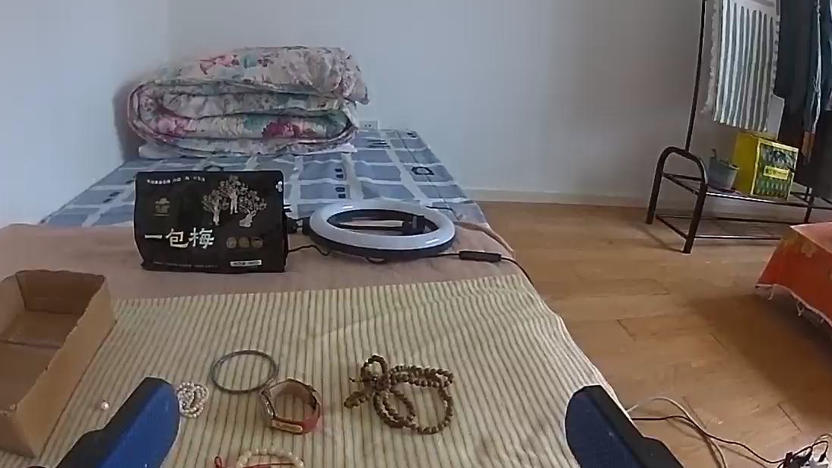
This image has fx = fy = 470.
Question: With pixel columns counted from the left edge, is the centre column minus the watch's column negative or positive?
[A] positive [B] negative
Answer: A

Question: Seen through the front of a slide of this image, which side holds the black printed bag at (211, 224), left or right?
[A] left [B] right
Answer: A

